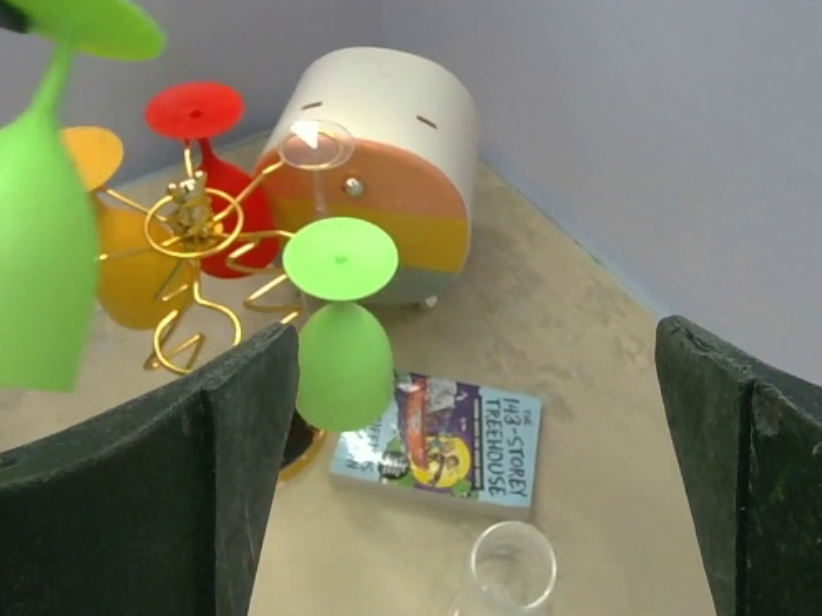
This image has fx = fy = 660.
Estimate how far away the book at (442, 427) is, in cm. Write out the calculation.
Actual size: about 13.1 cm
Endpoints: (428, 500), (452, 380)
Size in the image = sqrt((452 - 428)^2 + (500 - 380)^2) = 122 px
Depth = focal length * actual size / size in the image = 660 * 13.1 / 122 = 70.9 cm
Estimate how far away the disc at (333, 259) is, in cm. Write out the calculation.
Actual size: about 7.5 cm
Endpoints: (283, 259), (397, 259)
Size in the image = 397 - 283 = 114 px
Depth = focal length * actual size / size in the image = 660 * 7.5 / 114 = 43.4 cm
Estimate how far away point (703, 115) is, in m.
0.683
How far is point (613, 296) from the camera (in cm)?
84.1
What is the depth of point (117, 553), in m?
0.075
